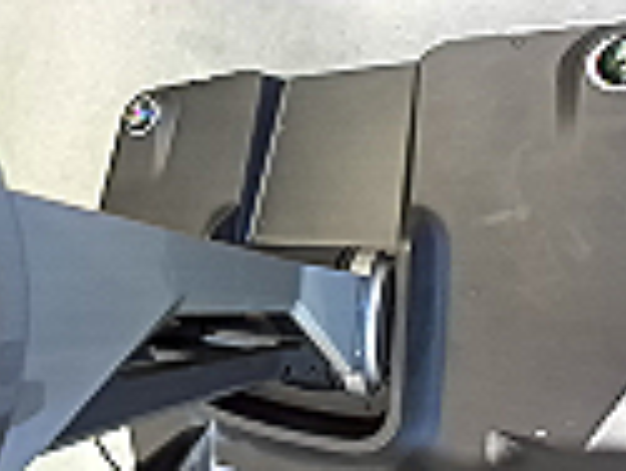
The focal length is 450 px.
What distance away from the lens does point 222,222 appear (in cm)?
51.4

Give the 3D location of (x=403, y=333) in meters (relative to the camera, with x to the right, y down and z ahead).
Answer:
(0.074, 0.080, 0.376)

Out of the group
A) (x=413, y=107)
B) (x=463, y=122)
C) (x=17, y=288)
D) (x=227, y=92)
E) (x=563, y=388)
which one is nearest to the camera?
(x=17, y=288)

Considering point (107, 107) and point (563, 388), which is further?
point (107, 107)

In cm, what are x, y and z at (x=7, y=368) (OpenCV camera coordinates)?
(-6.9, 3.0, 9.9)

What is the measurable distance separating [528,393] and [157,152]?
1.619 feet

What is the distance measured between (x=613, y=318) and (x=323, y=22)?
69.2 cm

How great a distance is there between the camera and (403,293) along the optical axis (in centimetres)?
37.7

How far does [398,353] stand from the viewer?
1.225 ft

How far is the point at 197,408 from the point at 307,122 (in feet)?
1.157

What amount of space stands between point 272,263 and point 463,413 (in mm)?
230

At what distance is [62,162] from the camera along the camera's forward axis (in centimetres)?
103.5

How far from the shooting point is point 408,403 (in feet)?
1.213

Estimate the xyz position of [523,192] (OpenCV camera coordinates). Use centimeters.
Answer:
(18.3, -3.7, 40.5)

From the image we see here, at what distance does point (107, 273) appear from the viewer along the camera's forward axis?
14.1cm

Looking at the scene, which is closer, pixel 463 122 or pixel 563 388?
pixel 563 388

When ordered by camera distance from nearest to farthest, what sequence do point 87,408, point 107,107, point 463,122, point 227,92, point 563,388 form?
point 87,408 → point 563,388 → point 463,122 → point 227,92 → point 107,107

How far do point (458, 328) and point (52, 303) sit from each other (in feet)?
1.091

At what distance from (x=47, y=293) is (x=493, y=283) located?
0.352 m

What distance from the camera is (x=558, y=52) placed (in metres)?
0.428

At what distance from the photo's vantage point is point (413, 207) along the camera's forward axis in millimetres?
431

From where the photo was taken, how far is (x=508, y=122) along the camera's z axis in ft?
1.400

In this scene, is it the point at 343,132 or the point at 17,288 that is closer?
the point at 17,288
